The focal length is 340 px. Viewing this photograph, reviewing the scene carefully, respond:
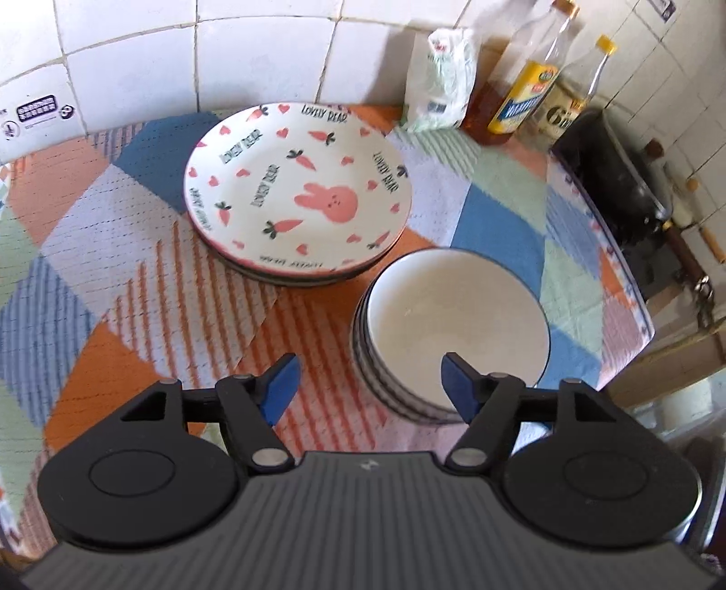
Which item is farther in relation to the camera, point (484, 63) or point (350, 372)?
point (484, 63)

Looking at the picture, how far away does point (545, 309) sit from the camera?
0.351 metres

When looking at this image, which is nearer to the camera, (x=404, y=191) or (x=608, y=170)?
(x=404, y=191)

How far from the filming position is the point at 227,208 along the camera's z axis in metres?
0.267

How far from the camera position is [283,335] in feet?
0.859

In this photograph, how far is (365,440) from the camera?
244 mm

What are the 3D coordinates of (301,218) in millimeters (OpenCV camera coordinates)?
(-56, -54, 284)

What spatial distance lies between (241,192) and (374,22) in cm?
24.5

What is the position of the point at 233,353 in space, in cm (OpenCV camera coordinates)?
(-10.2, 5.6, 24.4)

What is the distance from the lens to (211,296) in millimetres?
258

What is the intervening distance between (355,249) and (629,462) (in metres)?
0.246

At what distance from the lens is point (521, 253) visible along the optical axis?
37.7cm

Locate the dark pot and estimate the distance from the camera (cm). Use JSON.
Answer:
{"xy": [613, 181], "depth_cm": 46.9}

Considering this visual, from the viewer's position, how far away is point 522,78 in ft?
1.127

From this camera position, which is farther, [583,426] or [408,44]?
[408,44]

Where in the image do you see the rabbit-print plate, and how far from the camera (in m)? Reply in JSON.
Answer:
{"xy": [297, 194], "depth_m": 0.294}

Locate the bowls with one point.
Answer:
(454, 326)

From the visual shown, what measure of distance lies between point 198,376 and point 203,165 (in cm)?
17.8

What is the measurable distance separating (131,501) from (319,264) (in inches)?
8.74

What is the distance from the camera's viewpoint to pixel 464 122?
17.78 inches
